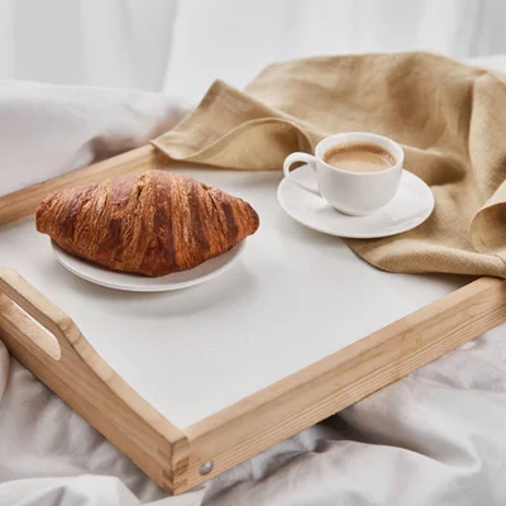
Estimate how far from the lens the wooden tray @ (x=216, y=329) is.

Its depth is about 1.12 m.

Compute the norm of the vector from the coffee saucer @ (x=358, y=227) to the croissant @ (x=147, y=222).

I get 0.18 m.

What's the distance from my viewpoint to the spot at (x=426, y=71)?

1.43 m.

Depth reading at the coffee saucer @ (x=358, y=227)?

Approximately 1.24 m.

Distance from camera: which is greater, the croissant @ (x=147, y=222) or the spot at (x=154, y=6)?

That's the spot at (x=154, y=6).

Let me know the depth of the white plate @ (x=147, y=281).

The camera is 1.15 m from the white plate @ (x=147, y=281).

